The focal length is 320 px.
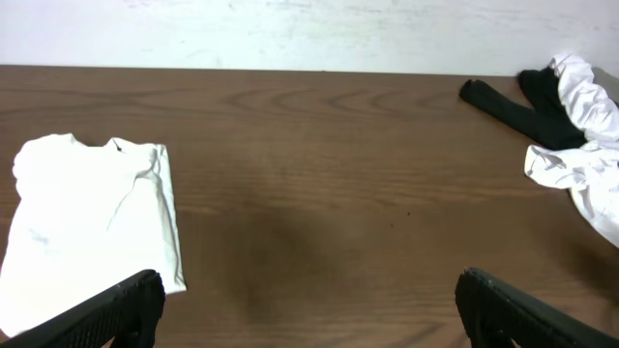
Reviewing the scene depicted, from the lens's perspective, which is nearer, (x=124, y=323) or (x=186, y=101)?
(x=124, y=323)

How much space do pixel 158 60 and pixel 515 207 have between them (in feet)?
2.397

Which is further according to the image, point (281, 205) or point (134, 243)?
point (281, 205)

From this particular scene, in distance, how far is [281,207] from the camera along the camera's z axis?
481mm

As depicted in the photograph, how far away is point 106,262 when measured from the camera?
379mm

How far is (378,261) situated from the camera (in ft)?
1.462

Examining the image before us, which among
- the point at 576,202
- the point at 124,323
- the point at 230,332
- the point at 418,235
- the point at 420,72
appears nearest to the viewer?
the point at 124,323

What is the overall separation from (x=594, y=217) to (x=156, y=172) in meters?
0.717

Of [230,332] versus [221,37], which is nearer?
[230,332]

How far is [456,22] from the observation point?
2.118 ft

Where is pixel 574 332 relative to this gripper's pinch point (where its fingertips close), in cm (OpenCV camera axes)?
(5.1, -0.4, -3.6)

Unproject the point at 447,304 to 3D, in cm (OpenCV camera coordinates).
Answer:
(18.2, 17.4, 41.9)

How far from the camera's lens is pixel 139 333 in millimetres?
84

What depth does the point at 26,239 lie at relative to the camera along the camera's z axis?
1.217 feet

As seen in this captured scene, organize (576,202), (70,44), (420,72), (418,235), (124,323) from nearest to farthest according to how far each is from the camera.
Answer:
(124,323), (418,235), (576,202), (70,44), (420,72)

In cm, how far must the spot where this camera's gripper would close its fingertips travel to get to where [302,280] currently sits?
34.0

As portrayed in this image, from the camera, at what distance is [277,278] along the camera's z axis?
1.360 feet

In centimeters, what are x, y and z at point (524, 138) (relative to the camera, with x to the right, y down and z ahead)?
(43.7, -7.4, 64.1)

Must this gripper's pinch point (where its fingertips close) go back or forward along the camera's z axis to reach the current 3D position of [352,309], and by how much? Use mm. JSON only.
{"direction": "forward", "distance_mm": 306}

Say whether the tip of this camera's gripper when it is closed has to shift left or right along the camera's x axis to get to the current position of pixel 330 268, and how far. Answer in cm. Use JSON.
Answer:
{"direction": "right", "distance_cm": 2.6}

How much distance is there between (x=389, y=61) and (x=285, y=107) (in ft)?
0.882

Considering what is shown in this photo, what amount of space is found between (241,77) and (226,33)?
8.9cm

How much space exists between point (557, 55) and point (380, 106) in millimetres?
473

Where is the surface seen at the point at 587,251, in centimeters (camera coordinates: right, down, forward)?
(43.7, 12.3, 49.3)

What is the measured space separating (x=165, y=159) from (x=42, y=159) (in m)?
0.153

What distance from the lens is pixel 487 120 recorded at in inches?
26.07

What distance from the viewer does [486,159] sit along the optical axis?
59.2cm
